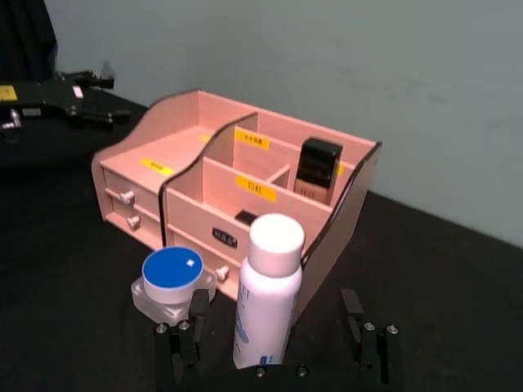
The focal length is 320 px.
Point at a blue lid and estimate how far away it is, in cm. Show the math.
Pixel: (173, 267)
Edge pixels: (142, 267), (203, 267)
Size in the image = 203 − 142 = 61 px
Real size ≈ 5.3 cm
Distance = focal length × real size ÷ size in the image = 320 × 5.3 ÷ 61 = 27.8 cm
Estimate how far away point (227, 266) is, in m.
0.33
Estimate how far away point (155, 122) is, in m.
0.43
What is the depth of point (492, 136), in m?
0.43
